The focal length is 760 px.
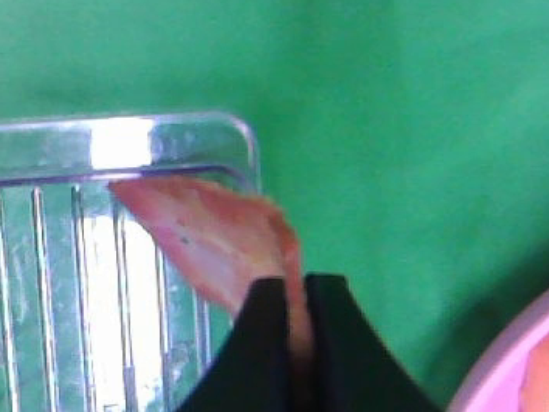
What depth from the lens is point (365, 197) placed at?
0.740 feet

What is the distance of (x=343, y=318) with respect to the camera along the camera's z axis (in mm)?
103

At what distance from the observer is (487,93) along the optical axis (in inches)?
8.71

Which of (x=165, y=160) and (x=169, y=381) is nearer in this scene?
(x=165, y=160)

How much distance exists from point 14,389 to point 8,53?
9.7 cm

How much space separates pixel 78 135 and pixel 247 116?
59 mm

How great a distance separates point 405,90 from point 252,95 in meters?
0.045

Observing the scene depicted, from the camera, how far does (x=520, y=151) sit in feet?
0.739

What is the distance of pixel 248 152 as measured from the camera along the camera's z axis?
0.175 meters

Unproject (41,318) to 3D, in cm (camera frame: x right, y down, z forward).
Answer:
(-6.7, 3.2, 22.7)

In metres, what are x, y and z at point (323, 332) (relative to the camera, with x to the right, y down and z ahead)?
(0.006, 0.016, 0.099)

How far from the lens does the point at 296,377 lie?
0.332 feet

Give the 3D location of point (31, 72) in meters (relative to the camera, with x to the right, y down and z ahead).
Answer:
(-0.068, -0.037, 0.213)

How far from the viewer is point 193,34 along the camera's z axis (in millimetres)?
213

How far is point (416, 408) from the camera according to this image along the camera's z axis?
83 mm

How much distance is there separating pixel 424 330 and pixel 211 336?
2.50 inches

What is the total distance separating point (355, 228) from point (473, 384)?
0.053 meters

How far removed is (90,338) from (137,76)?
0.077m

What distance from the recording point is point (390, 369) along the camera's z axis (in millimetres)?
91

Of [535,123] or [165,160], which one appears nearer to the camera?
[165,160]

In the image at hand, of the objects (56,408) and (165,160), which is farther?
(56,408)
